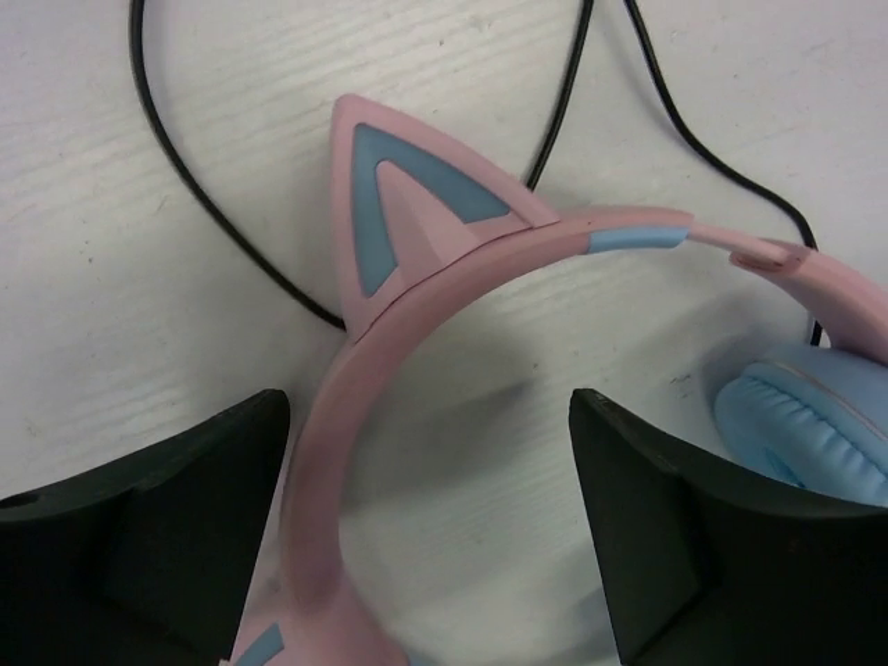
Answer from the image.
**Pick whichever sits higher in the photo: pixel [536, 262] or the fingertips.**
Pixel [536, 262]

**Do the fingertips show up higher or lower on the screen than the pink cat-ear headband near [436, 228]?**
Lower

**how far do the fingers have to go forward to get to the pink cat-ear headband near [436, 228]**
Around 1.5 centimetres

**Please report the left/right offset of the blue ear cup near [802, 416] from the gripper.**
Right: 10.2 centimetres

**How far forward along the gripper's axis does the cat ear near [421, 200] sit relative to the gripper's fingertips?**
Around 2.0 centimetres

